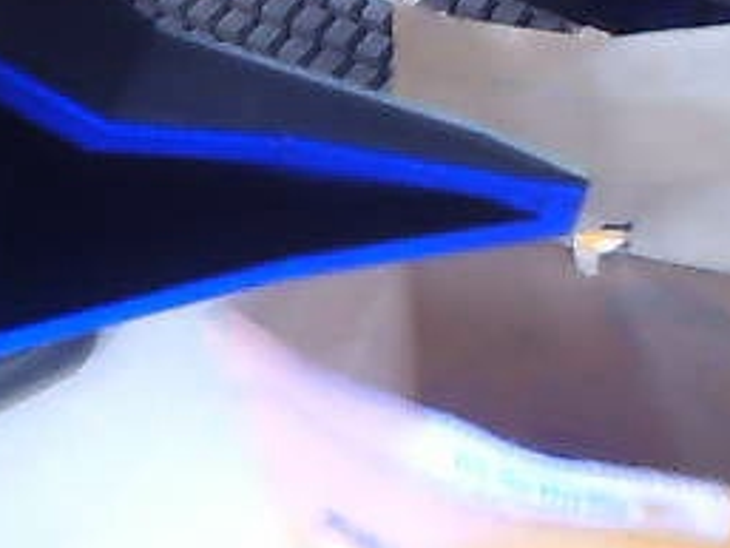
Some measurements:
the spot at 163,239 camera range	17.1 cm
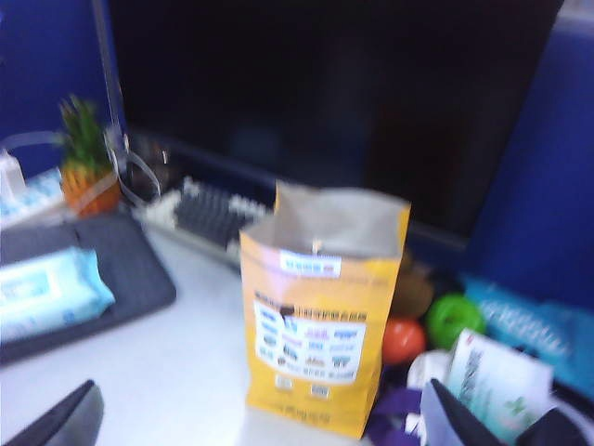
the spot at 573,43 camera range	50.9 cm
